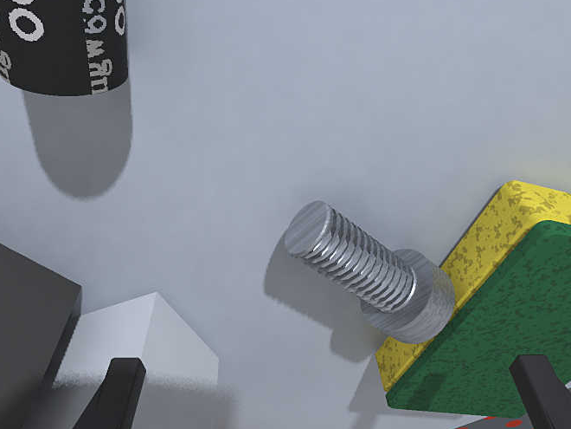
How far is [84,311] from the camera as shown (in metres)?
0.167

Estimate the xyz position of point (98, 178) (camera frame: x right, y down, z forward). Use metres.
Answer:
(-0.058, -0.011, 0.126)

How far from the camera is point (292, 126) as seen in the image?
0.119m

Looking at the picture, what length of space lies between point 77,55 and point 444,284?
12.4 centimetres

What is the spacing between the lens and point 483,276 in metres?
0.137

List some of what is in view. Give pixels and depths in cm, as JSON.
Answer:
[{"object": "block", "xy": [166, 384], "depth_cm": 14.8}, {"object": "bolt", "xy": [374, 274], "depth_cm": 12.8}, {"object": "sponge", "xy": [507, 307], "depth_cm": 13.7}]

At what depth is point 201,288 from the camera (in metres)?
0.162

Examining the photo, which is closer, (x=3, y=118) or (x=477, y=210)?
(x=3, y=118)

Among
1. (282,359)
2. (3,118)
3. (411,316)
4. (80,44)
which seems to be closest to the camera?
(80,44)

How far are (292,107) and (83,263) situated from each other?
97 millimetres

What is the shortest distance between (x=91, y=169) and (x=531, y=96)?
0.133m

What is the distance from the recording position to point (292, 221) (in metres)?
0.131

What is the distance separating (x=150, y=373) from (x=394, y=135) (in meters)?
0.114

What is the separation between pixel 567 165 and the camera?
134 millimetres

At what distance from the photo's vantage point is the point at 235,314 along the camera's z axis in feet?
0.573

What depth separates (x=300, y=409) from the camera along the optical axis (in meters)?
0.235

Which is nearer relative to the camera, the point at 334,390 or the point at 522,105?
the point at 522,105

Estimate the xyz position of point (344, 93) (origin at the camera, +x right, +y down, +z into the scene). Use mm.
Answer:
(17, -34, 113)
